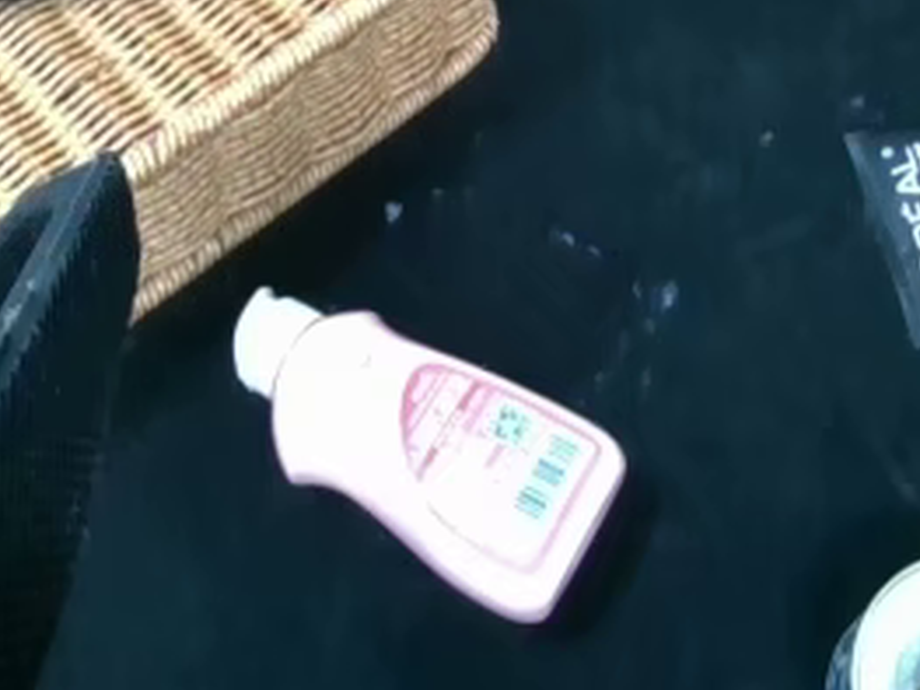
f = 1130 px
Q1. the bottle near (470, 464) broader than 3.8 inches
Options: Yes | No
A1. No

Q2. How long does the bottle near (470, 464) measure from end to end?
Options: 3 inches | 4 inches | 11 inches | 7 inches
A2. 4 inches

